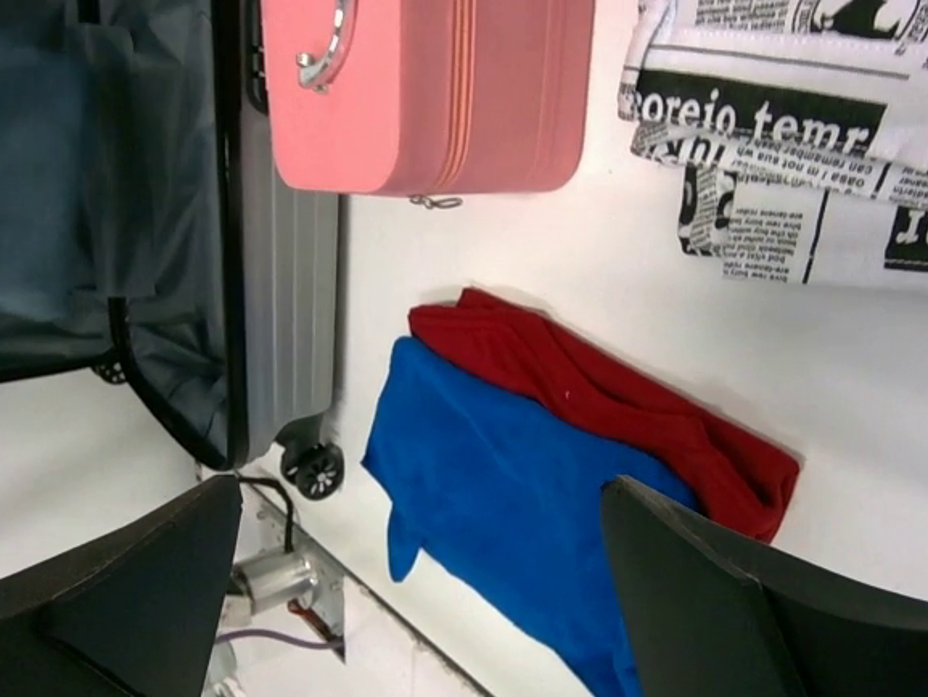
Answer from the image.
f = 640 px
Viewing this photo on a small screen that starts at the top and scrolls down, which of the luggage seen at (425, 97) or the wheel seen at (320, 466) comes into view last? The wheel.
Were the photo reflected across its horizontal midline, where would the wheel end up, left or right? Left.
Suppose a robot must pull the red garment seen at (739, 475), not push it, so it lines up with the image centre. Which side of the red garment seen at (739, 475) should the gripper hold, left or right? Left.
